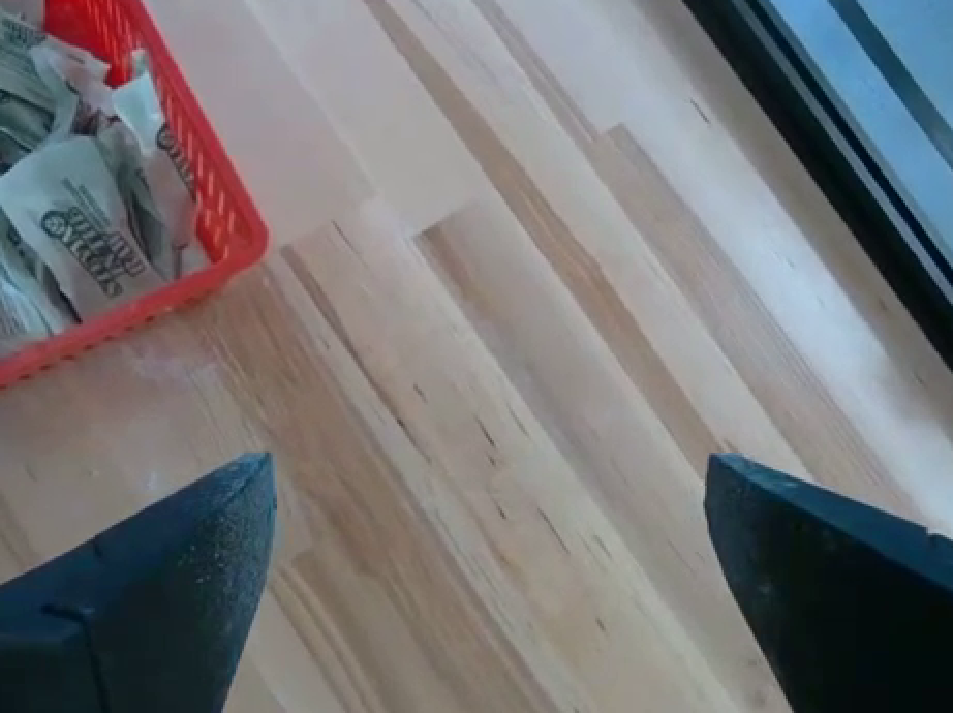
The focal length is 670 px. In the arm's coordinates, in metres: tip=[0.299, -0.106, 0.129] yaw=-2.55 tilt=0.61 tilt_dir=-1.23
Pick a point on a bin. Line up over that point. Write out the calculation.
Bin: pixel (11, 197)
Spot straight below the gripper: (398, 500)
Gap right in the picture ~ -0.122 m
Gap up in the picture ~ 0.084 m
Picture right, in the arm's axes = (cos(yaw), sin(yaw)) = (cos(-2.55), sin(-2.55)) = (-0.830, -0.558)
Picture up, in the arm's axes = (-sin(yaw), cos(yaw)) = (0.558, -0.830)
Move = gap right * picture right + gap up * picture up = -0.122 * (-0.830, -0.558) + 0.084 * (0.558, -0.830) = (0.148, -0.002) m
Goal = tip + move = (0.299, -0.106) + (0.148, -0.002) = (0.447, -0.108) m
Length of the move = sqrt(0.148**2 + (-0.002)**2) = 0.148 m
Lined up before the move (within 0.02 m)? 0.148 >= 0.02, so no
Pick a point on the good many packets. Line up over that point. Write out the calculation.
Good many packets: pixel (75, 218)
Spot straight below the gripper: (398, 500)
Gap right in the picture ~ -0.108 m
Gap up in the picture ~ 0.083 m
Picture right, in the arm's axes = (cos(yaw), sin(yaw)) = (cos(-2.55), sin(-2.55)) = (-0.830, -0.558)
Picture up, in the arm's axes = (-sin(yaw), cos(yaw)) = (0.558, -0.830)
Move = gap right * picture right + gap up * picture up = -0.108 * (-0.830, -0.558) + 0.083 * (0.558, -0.830) = (0.136, -0.009) m
Goal = tip + move = (0.299, -0.106) + (0.136, -0.009) = (0.435, -0.115) m
Length of the move = sqrt(0.136**2 + (-0.009)**2) = 0.136 m
Lined up before the move (within 0.02 m)? 0.136 >= 0.02, so no
